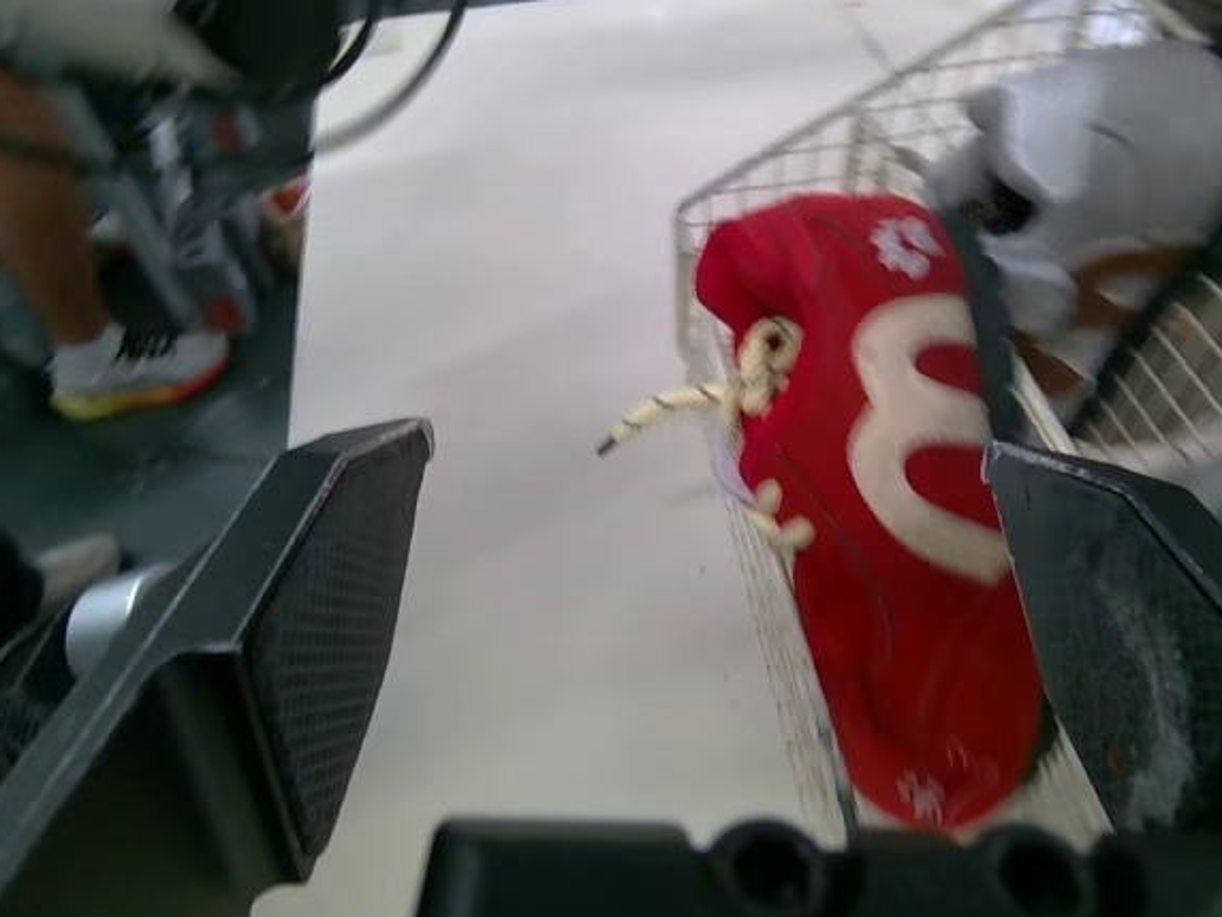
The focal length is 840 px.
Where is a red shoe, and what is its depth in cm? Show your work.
Position in the image: (872, 437)
Edge pixels: (808, 196), (961, 823)
Size in pixels = √((961 − 808)² + (823 − 196)²) = 645 px
Actual size ≈ 15.7 cm
Depth = focal length × actual size ÷ size in pixels = 840 × 15.7 ÷ 645 = 20.4 cm
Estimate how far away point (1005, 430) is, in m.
0.19
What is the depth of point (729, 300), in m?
0.21
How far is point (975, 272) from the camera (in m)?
0.20
